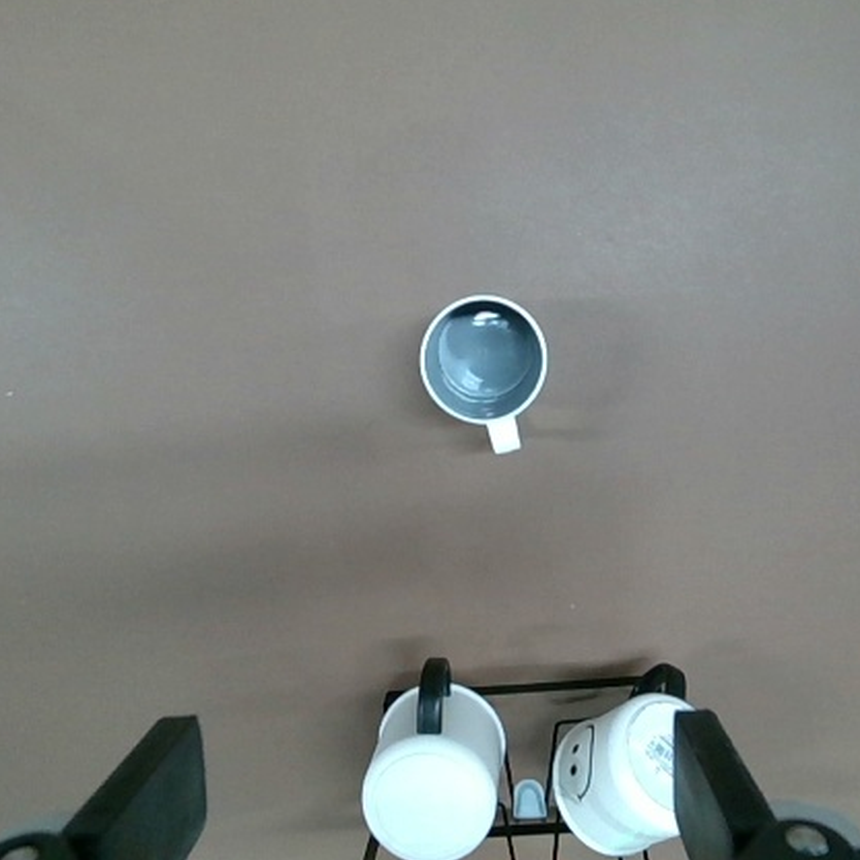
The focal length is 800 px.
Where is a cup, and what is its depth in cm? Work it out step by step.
Pixel: (483, 349)
Opposite edges: (461, 420), (505, 300)
Apparent span = √((505 − 461)² + (420 − 300)²) = 128 px
True span ≈ 9.2 cm
Depth = focal length × true span ÷ apparent span = 800 × 9.2 ÷ 128 = 57.5 cm
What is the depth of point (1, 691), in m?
0.670
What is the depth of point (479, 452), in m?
0.624
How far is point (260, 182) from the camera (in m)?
0.594
